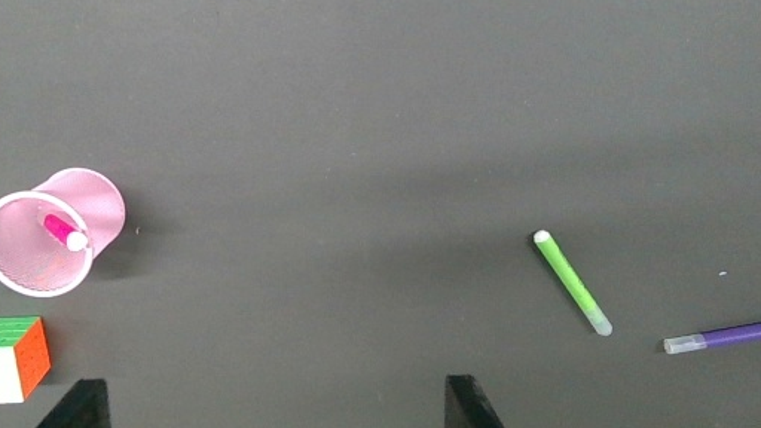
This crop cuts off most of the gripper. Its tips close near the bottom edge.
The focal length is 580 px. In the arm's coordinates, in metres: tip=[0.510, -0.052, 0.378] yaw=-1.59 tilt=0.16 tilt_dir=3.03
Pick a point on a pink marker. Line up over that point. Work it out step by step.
Pink marker: pixel (75, 241)
Going straight down, the gripper lands at: (309, 164)
Error right in the picture ≈ -0.178 m
Error up in the picture ≈ -0.036 m
Picture right, in the arm's axes = (cos(yaw), sin(yaw)) = (cos(-1.59), sin(-1.59)) = (-0.019, -1.000)
Picture up, in the arm's axes = (-sin(yaw), cos(yaw)) = (1.000, -0.019)
Move = error right * picture right + error up * picture up = -0.178 * (-0.019, -1.000) + (-0.036) * (1.000, -0.019) = (-0.033, 0.179) m
New position = tip + move = (0.510, -0.052) + (-0.033, 0.179) = (0.477, 0.127) m
Distance to move = sqrt((-0.033)^2 + 0.179^2) = 0.182 m
Lined up before the move (within 0.02 m)? 0.182 >= 0.02, so no
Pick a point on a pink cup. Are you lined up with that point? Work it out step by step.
Pink cup: pixel (45, 234)
Going straight down, the gripper lands at: (309, 164)
Error right in the picture ≈ -0.243 m
Error up in the picture ≈ -0.056 m
Picture right, in the arm's axes = (cos(yaw), sin(yaw)) = (cos(-1.59), sin(-1.59)) = (-0.019, -1.000)
Picture up, in the arm's axes = (-sin(yaw), cos(yaw)) = (1.000, -0.019)
Move = error right * picture right + error up * picture up = -0.243 * (-0.019, -1.000) + (-0.056) * (1.000, -0.019) = (-0.051, 0.244) m
New position = tip + move = (0.510, -0.052) + (-0.051, 0.244) = (0.459, 0.192) m
Distance to move = sqrt((-0.051)^2 + 0.244^2) = 0.249 m
Lined up (within 0.02 m)? 0.249 >= 0.02, so no
